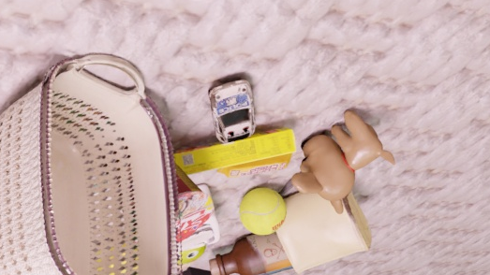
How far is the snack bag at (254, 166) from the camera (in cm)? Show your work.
Endpoints: (218, 172), (291, 156)
True size ≈ 9.6 cm
Apparent size = √((291 - 218)² + (172 - 156)²) = 75 px
Focal length ≈ 860 px
Depth = focal length · true size / apparent size = 860 · 9.6 / 75 = 110.1 cm
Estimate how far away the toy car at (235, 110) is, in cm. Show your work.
Endpoints: (228, 80), (239, 139)
True size ≈ 6.7 cm
Apparent size = √((239 - 228)² + (139 - 80)²) = 60 px
Depth = focal length · true size / apparent size = 860 · 6.7 / 60 = 96.0 cm
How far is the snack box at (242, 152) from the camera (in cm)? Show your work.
Endpoints: (178, 168), (297, 145)
True size ≈ 14.6 cm
Apparent size = √((297 - 178)² + (168 - 145)²) = 121 px
Depth = focal length · true size / apparent size = 860 · 14.6 / 121 = 103.8 cm
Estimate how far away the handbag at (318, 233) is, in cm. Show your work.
Endpoints: (278, 240), (361, 211)
True size ≈ 12.6 cm
Apparent size = √((361 - 278)² + (240 - 211)²) = 88 px
Depth = focal length · true size / apparent size = 860 · 12.6 / 88 = 123.1 cm
